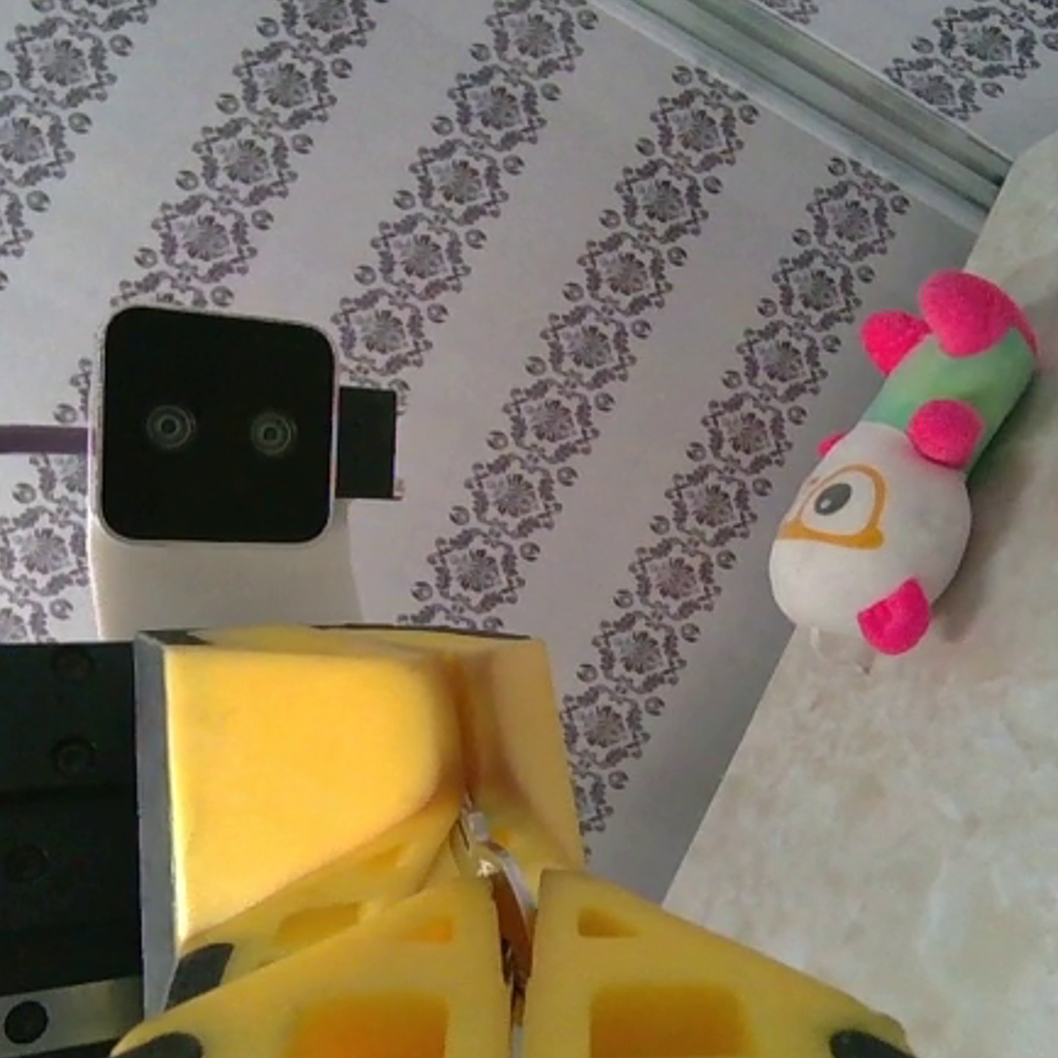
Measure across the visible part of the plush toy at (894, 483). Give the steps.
True size ≈ 18.8 cm
Edge pixels: (834, 630), (979, 280)
Size in the image = √((979 - 834)² + (630 - 280)²) = 379 px
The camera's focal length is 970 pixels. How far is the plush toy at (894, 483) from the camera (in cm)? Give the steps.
Depth = focal length × true size / size in the image = 970 × 18.8 / 379 = 48.1 cm
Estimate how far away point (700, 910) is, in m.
0.58
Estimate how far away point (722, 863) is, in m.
0.58
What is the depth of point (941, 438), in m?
0.46
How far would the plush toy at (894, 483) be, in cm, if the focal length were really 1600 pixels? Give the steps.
Depth = focal length × true size / size in the image = 1600 × 18.8 / 379 = 79.4 cm
